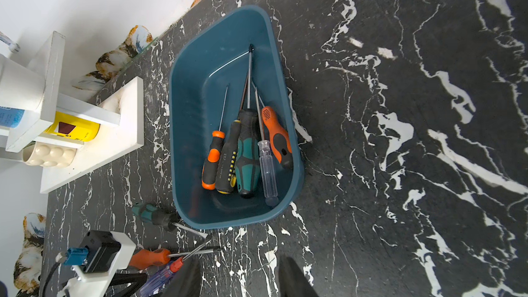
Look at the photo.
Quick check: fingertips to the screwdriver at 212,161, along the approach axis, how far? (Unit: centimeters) 19.1cm
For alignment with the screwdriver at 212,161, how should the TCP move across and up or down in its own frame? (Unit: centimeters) left by 4.0cm, down by 5.7cm
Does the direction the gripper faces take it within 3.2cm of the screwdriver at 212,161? no
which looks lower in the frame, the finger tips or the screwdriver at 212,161 the finger tips
